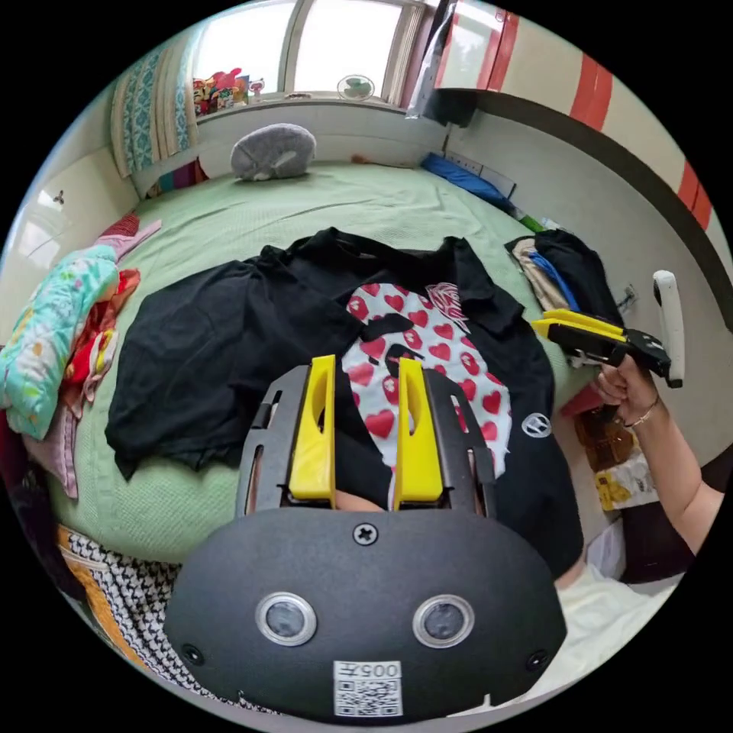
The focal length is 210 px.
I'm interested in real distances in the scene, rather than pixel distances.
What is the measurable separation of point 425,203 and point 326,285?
0.726m

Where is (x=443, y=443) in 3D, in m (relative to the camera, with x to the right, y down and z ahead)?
(0.029, 0.028, 0.077)

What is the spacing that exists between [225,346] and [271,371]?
11.0 centimetres

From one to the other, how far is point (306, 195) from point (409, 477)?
0.981 metres

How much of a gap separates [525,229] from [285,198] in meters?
1.262

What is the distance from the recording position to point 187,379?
264 mm

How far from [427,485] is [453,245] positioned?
0.572m

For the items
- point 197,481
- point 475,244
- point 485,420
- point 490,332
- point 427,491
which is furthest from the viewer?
point 475,244

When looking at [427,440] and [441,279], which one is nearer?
[427,440]

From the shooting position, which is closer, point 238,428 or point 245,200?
point 238,428

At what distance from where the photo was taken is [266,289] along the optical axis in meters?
0.349

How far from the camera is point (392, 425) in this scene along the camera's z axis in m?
0.295

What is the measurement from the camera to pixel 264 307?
12.97 inches

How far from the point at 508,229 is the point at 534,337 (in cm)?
77.8

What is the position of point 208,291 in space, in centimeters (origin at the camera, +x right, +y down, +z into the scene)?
(-32.2, -16.1, 34.1)

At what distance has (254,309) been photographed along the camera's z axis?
319mm

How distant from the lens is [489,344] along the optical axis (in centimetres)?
38.9

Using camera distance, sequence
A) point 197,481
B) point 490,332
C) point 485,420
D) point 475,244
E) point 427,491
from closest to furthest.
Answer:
point 427,491, point 197,481, point 485,420, point 490,332, point 475,244

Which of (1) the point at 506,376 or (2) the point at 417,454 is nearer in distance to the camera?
(2) the point at 417,454

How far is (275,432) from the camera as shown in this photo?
77mm

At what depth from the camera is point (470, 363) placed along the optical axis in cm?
36.1

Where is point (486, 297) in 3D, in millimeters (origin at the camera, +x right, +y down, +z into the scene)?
(259, -163, 415)

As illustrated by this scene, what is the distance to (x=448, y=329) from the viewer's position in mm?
400
